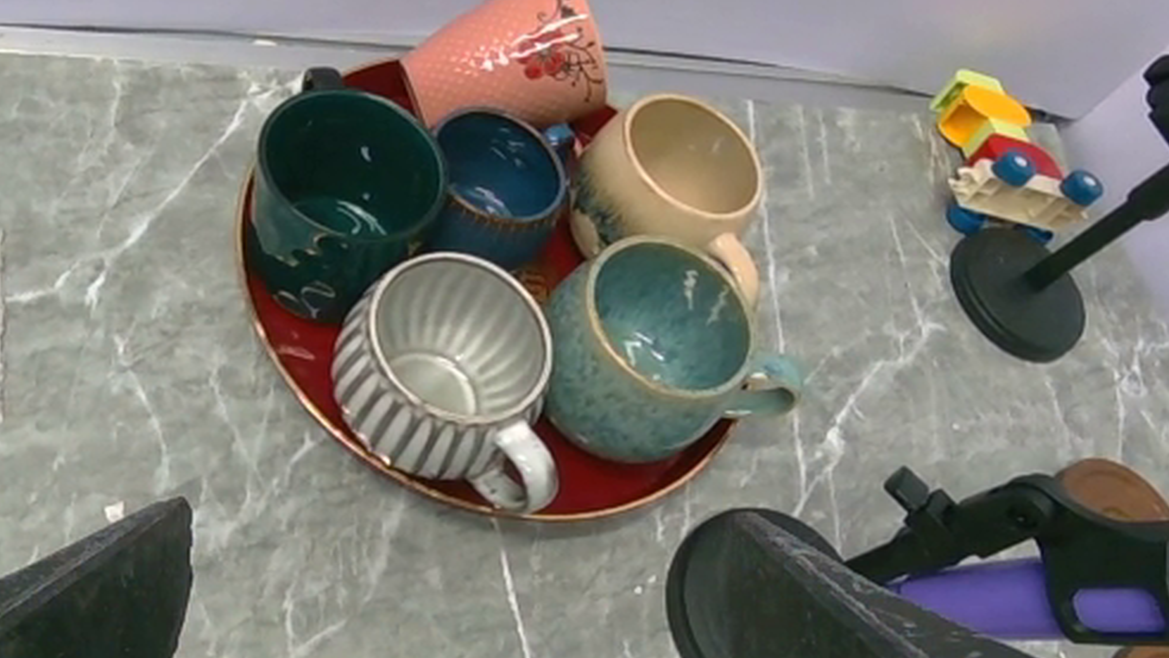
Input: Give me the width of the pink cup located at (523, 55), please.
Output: 2.6 inches
